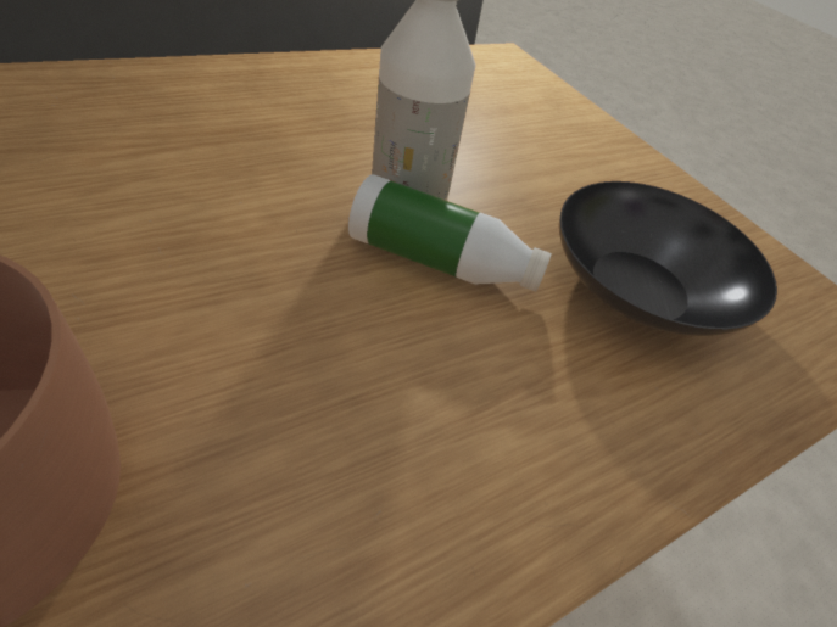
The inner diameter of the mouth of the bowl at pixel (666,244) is 163 millimeters.
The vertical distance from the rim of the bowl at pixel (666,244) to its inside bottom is 43 millimeters.
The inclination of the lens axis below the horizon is 48 degrees.
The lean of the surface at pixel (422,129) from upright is 0 degrees.
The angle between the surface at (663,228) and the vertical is 49 degrees.
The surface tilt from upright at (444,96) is 0 degrees.
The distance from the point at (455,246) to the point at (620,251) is 172 millimeters.
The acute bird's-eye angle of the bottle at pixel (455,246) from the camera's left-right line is 22 degrees.
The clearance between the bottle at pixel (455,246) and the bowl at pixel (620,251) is 11 millimeters.
